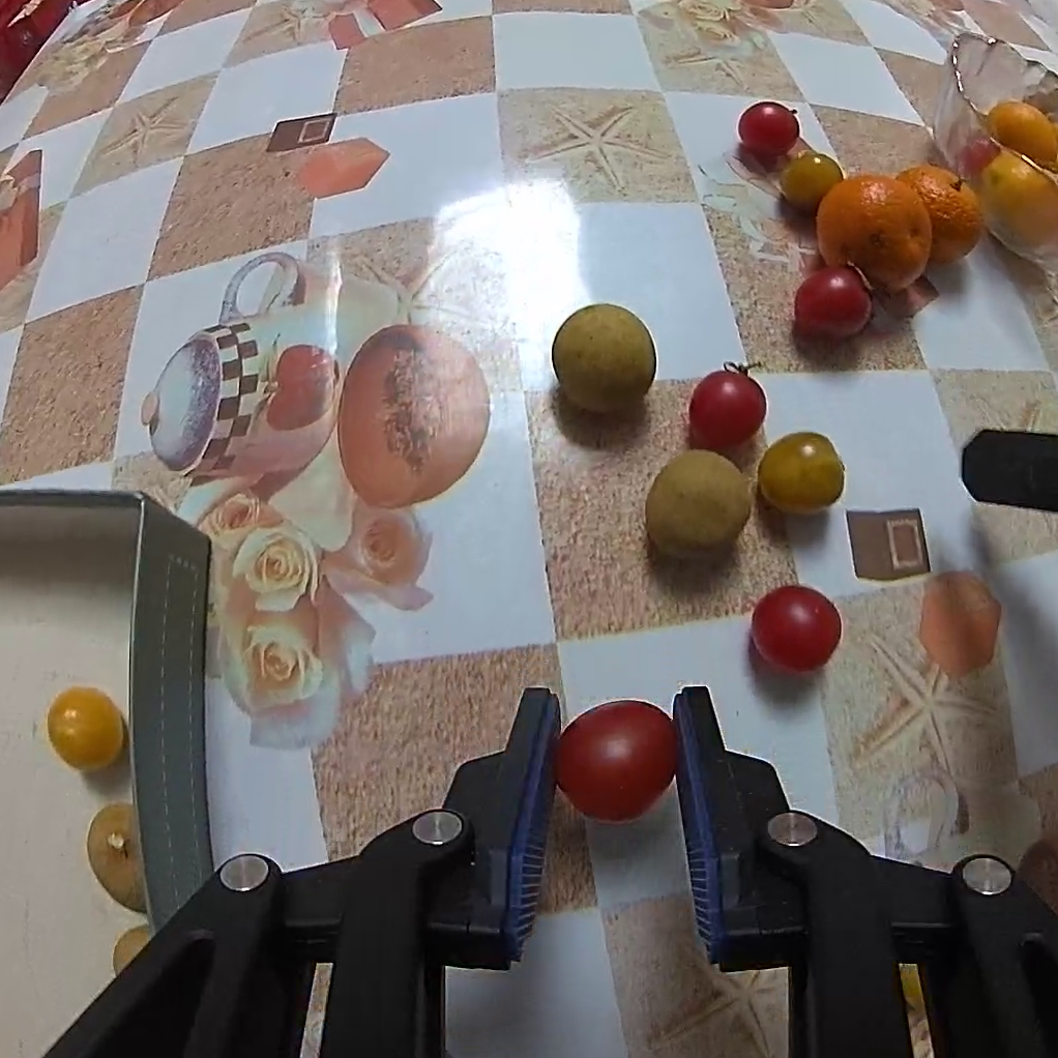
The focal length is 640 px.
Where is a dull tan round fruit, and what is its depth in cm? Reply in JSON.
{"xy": [700, 501], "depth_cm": 14.2}
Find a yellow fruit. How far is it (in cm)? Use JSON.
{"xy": [84, 725], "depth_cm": 10.9}
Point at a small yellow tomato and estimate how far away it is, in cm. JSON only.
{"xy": [809, 178], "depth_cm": 17.8}
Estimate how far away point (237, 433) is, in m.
0.15
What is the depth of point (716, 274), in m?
0.18
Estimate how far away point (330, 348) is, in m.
0.16
